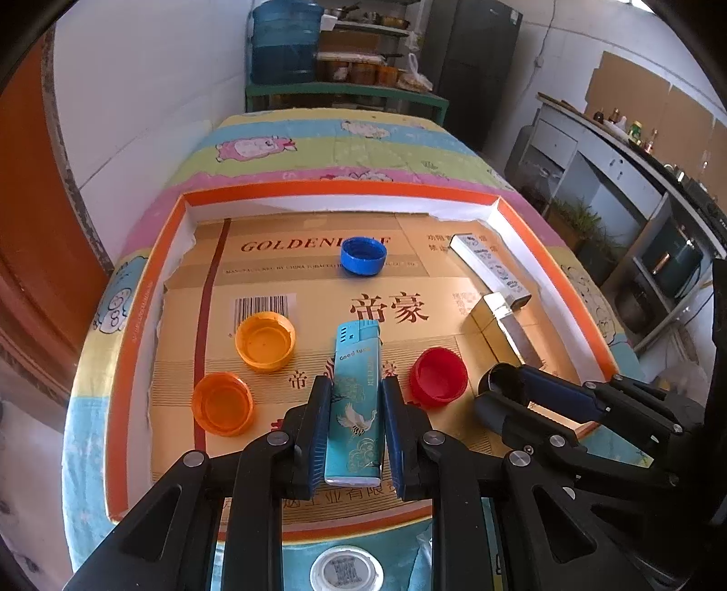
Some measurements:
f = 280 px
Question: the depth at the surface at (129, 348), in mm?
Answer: About 107 mm

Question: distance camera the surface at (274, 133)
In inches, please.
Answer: About 14.7 in

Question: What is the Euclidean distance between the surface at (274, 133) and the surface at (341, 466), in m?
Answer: About 0.461 m

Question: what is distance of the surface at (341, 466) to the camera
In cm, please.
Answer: About 10.0 cm

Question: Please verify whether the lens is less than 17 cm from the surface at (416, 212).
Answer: No

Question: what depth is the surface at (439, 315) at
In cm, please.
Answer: About 17.4 cm

